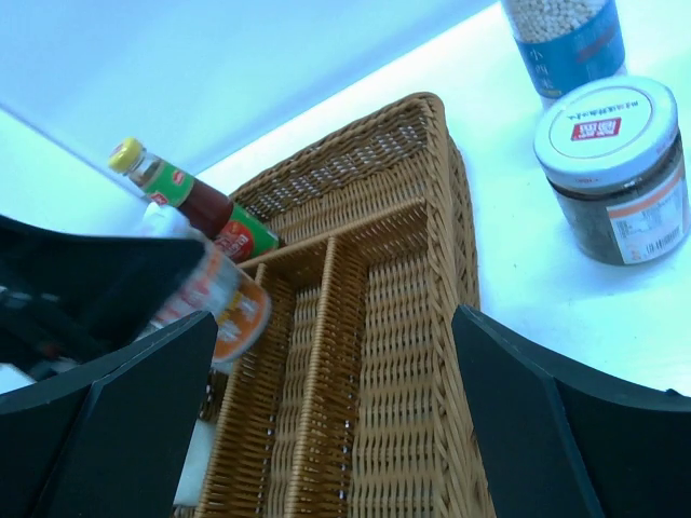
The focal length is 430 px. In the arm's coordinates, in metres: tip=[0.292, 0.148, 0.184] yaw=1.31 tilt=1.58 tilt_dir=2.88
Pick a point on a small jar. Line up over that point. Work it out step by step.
Small jar: pixel (608, 140)
Where the gripper would land: (504, 434)
Gap right in the picture ~ 0.109 m
Gap up in the picture ~ 0.089 m
Picture right, in the arm's axes = (cos(yaw), sin(yaw)) = (cos(1.31), sin(1.31)) = (0.258, 0.966)
Picture up, in the arm's axes = (-sin(yaw), cos(yaw)) = (-0.966, 0.258)
Move = gap right * picture right + gap up * picture up = 0.109 * (0.258, 0.966) + 0.089 * (-0.966, 0.258) = (-0.058, 0.128) m
New position = tip + move = (0.292, 0.148) + (-0.058, 0.128) = (0.234, 0.276) m
Distance to move = sqrt((-0.058)**2 + 0.128**2) = 0.141 m
Lined up already (within 0.02 m)? 0.141 >= 0.02, so no
